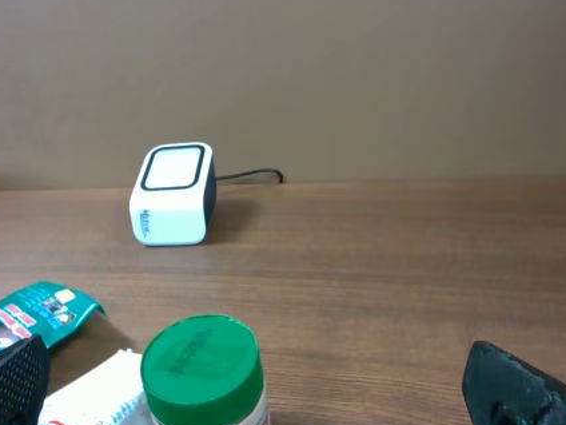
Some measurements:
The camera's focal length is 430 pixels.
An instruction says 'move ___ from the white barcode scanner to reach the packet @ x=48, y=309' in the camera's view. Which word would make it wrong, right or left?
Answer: right
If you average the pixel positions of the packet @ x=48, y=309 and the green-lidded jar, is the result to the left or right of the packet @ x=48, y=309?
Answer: right
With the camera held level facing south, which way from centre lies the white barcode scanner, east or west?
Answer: east
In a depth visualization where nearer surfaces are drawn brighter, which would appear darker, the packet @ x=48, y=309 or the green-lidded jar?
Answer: the packet
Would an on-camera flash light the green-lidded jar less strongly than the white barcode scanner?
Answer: no
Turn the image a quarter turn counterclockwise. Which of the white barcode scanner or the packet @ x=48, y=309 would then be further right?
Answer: the packet
